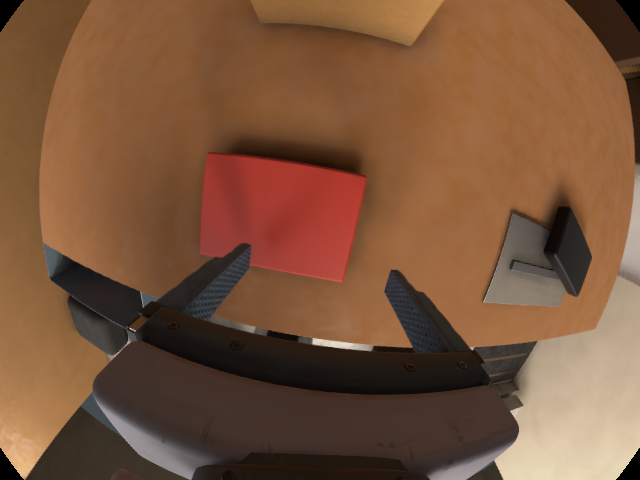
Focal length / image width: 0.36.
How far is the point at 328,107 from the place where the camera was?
209 millimetres

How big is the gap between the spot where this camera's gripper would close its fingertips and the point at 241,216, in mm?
92

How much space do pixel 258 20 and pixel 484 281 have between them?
444 mm

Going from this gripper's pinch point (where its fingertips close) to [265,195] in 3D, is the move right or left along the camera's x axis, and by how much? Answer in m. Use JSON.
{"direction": "left", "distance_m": 0.051}

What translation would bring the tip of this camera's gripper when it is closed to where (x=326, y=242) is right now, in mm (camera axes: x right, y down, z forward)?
(6, -24, 15)

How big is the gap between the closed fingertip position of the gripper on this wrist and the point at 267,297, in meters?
0.093

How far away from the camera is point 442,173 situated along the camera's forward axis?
0.733 feet

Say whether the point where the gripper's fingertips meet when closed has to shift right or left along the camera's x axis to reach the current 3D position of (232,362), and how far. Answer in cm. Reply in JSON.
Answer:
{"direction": "left", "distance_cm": 2.5}

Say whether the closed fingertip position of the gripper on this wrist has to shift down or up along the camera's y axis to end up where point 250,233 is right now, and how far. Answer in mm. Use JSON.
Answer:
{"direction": "up", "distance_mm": 33}

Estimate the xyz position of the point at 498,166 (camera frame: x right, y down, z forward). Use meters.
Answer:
(0.225, -0.092, 0.218)

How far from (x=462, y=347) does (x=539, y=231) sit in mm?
295

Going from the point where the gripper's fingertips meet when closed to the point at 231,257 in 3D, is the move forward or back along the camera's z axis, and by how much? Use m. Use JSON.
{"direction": "back", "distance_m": 0.045}

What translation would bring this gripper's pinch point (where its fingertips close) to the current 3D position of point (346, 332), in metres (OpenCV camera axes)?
(0.034, 0.090, 0.067)

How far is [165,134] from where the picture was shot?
213 millimetres

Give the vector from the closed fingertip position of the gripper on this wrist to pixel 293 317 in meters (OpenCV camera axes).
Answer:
(-0.032, 0.068, 0.062)

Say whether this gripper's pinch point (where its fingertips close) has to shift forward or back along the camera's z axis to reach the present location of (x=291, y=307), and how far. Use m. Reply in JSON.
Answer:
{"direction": "forward", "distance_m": 0.058}

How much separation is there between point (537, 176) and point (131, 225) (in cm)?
57.9

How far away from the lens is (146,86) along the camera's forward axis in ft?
0.637

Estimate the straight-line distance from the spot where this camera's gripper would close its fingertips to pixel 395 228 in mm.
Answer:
97

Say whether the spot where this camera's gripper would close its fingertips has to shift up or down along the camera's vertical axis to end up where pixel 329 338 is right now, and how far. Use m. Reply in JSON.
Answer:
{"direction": "down", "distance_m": 0.099}
